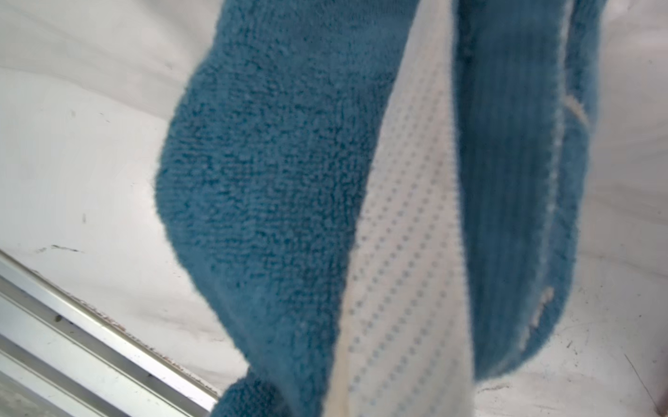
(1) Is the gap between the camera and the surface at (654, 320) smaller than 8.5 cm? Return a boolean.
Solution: False
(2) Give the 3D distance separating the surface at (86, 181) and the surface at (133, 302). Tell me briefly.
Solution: Somewhere around 6.9 cm.
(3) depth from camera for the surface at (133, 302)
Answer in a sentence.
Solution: I'd say 19.5 cm.
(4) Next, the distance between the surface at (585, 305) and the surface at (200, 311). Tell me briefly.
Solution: About 23.4 cm, straight-line.
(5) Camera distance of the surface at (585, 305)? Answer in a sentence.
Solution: That's 18.5 cm.
